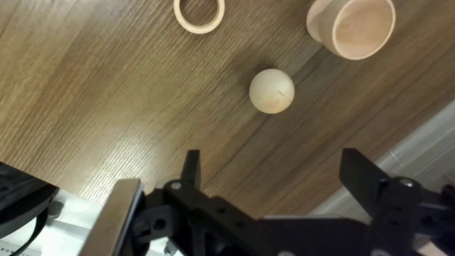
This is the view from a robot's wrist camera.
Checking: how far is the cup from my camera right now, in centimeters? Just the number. 19.8
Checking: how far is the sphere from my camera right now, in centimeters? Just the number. 22.8
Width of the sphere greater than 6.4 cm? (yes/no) no
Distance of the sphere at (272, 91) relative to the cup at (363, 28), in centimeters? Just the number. 8.3
